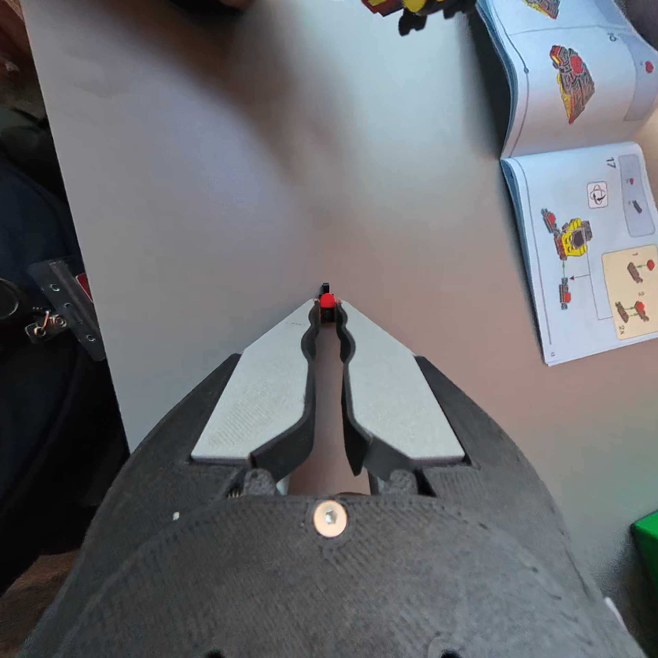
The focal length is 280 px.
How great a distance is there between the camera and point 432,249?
16.7 cm

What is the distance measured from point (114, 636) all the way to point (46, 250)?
9.09 inches

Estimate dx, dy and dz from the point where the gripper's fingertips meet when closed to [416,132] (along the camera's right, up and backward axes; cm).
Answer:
(5.4, 10.7, -1.7)

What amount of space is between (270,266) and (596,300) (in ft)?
0.686

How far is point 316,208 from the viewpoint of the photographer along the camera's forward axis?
0.159 metres

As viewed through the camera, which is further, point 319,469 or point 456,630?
point 319,469

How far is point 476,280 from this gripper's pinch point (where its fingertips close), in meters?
0.095

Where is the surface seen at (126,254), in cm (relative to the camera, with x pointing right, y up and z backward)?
(-10.5, 3.9, -14.3)

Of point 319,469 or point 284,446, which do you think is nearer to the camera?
point 284,446

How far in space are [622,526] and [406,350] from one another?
8.30 inches

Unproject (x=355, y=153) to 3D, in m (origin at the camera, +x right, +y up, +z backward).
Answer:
(0.016, 0.104, -0.163)

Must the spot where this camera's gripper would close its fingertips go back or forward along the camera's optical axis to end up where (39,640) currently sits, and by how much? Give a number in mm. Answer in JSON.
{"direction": "back", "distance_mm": 113}

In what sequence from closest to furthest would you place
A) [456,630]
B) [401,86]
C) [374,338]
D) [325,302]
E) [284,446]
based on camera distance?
[456,630] → [284,446] → [374,338] → [325,302] → [401,86]

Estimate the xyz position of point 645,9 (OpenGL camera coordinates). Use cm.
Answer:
(21.5, 21.7, -18.8)

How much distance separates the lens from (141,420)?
0.460 ft

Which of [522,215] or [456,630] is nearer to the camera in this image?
[456,630]

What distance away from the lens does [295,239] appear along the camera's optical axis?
15.6 centimetres

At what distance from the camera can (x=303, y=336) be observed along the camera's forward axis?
10.4 cm

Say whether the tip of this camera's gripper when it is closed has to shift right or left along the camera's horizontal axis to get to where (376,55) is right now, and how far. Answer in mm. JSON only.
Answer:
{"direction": "right", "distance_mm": 29}

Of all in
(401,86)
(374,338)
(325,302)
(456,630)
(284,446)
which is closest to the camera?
(456,630)

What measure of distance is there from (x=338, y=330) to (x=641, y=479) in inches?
8.85

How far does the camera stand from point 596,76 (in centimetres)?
16.3

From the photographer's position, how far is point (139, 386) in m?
0.141

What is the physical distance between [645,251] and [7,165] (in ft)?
1.455

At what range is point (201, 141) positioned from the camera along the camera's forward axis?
0.496 ft

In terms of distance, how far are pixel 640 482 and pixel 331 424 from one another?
0.675 ft

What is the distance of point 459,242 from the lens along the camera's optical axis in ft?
0.557
